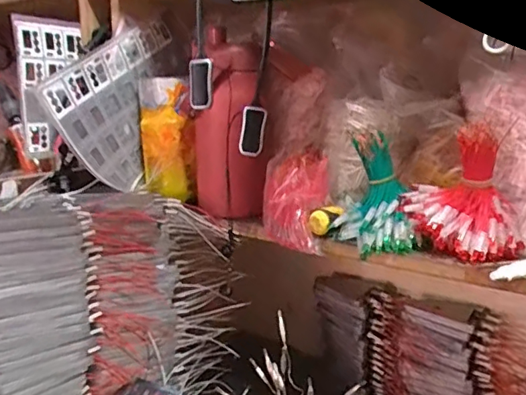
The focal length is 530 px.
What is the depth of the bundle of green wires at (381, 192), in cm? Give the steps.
Endpoints: (356, 134), (377, 253)
Physical size ≈ 12.5 cm
Size in the image = √((377 − 356)² + (253 − 134)²) = 121 px
Distance = focal length × physical size ÷ size in the image = 530 × 12.5 ÷ 121 = 54.8 cm
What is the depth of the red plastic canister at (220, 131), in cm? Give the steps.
Endpoints: (223, 26), (223, 218)
Physical size ≈ 23.1 cm
Size in the image = 218 − 26 = 192 px
Distance = focal length × physical size ÷ size in the image = 530 × 23.1 ÷ 192 = 63.8 cm
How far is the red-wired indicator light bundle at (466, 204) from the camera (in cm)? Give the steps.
Endpoints: (468, 122), (504, 261)
Physical size ≈ 13.6 cm
Size in the image = √((504 − 468)² + (261 − 122)²) = 144 px
Distance = focal length × physical size ÷ size in the image = 530 × 13.6 ÷ 144 = 50.1 cm
